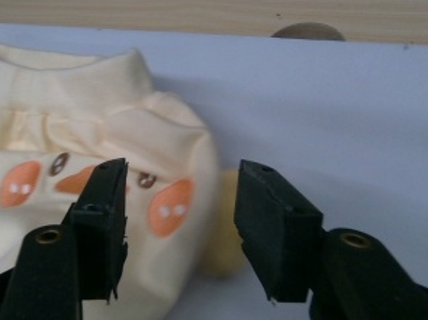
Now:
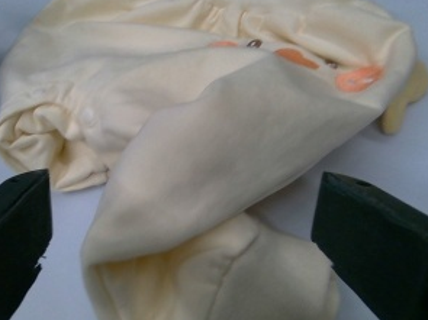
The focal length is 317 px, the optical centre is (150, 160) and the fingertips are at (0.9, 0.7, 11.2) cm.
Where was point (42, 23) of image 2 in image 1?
out of view
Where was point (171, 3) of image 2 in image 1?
out of view
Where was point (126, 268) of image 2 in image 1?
out of view
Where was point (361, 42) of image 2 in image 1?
[165, 155]
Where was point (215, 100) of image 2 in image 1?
out of view
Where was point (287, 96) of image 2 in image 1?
out of view
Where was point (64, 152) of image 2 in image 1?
out of view
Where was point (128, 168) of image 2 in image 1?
out of view
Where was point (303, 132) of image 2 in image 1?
out of view
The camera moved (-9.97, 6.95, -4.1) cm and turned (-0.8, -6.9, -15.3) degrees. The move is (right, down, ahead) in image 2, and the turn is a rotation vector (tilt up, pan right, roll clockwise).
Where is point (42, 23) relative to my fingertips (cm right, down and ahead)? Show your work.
In image 1: out of view, so can't triangulate
Depth ≈ 29.9 cm
Right of the camera = (x - centre x) · depth / focal length = (42 - 150) · 29.9 / 317 = -10.2 cm
Down from the camera = (y - centre y) · depth / focal length = (23 - 160) · 29.9 / 317 = -12.9 cm
From the fingertips = (right, down, depth) - fingertips = (-10.2, -12.9, 29.9) - (0.9, 0.7, 11.2) = (-11.1, -13.6, 18.7) cm
Is that point where the fingertips would close? no
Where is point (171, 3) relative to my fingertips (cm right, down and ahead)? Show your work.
In image 1: out of view, so can't triangulate
Depth ≈ 25.7 cm
Right of the camera ≈ 1.8 cm
Down from the camera ≈ -12.9 cm
From the fingertips = (right, down, depth) - fingertips = (1.8, -12.9, 25.7) - (0.9, 0.7, 11.2) = (0.9, -13.6, 14.5) cm
Is that point where the fingertips would close? no
